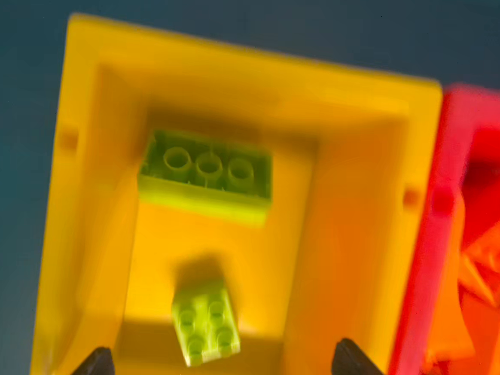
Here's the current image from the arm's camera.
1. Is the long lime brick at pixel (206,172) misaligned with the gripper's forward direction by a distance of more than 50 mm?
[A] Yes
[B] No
B
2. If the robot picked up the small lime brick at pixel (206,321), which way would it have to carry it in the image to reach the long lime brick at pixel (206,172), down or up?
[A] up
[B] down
A
